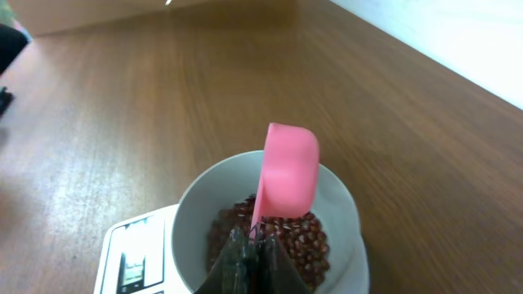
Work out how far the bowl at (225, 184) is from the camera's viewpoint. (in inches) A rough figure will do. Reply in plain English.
The estimated depth of the bowl at (225, 184) from the camera is 8 in.

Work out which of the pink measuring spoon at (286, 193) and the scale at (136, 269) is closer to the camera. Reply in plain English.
Between the pink measuring spoon at (286, 193) and the scale at (136, 269), the one that comes first in depth is the pink measuring spoon.

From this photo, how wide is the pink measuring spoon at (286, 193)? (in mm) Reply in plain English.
A gripper closing on the pink measuring spoon at (286, 193) needs an opening of about 25 mm.

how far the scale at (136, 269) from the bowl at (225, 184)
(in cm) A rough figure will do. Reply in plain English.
Measured point to point, the scale at (136, 269) and the bowl at (225, 184) are 11 cm apart.

